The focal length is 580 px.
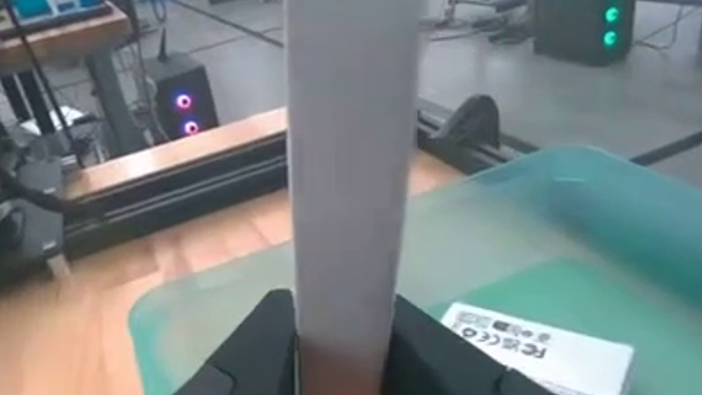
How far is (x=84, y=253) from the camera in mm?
426

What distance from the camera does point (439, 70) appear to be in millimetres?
3726

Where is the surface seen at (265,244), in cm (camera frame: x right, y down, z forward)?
(-6.2, 3.4, 40.7)

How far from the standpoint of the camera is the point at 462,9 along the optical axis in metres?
4.399

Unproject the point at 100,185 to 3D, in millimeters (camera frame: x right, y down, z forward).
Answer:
(-242, -11, 538)

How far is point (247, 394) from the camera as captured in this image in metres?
0.062

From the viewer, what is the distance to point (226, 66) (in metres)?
3.684

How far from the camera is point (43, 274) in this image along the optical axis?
0.410 meters

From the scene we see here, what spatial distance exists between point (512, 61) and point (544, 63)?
0.200 m

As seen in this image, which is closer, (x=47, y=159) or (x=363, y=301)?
(x=363, y=301)

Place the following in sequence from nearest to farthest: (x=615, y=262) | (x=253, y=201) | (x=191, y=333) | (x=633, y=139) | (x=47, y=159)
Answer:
(x=191, y=333) < (x=615, y=262) < (x=253, y=201) < (x=47, y=159) < (x=633, y=139)

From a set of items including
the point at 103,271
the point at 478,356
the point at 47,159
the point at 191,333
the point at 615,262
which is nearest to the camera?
the point at 478,356

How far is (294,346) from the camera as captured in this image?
0.079 metres

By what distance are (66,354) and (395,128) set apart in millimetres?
327

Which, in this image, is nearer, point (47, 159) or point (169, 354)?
point (169, 354)

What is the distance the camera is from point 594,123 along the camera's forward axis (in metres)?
2.740

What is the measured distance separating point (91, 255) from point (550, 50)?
143.50 inches

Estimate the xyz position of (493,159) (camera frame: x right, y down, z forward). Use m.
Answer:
(0.105, -0.028, 0.445)

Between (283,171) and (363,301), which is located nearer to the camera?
(363,301)

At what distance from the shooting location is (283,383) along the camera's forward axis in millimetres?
68

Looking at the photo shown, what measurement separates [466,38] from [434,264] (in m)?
4.125

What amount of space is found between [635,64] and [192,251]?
134.83 inches

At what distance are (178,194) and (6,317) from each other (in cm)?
15.5
